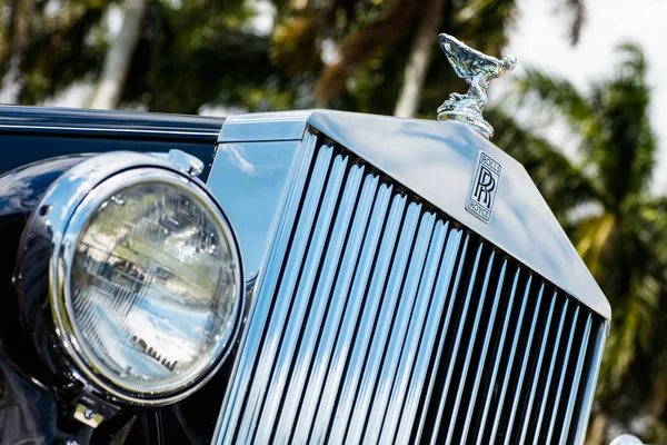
### Looking at the headlight lens, how wide is it? Answer in a sentence.
Width-wise, the headlight lens comes in at 0.16 m.

### Looking at the hood ornament, how wide is it? Answer in a sentence.
Width-wise, the hood ornament comes in at 0.09 m.

### Looking at the chrome headlight rim, how wide is it? Answer in a sentence.
Width-wise, the chrome headlight rim comes in at 0.19 m.

### How far does the headlight lens lie from the point of view of this shot? Answer in a sentence.
The camera sees the headlight lens at a depth of 1.10 m.

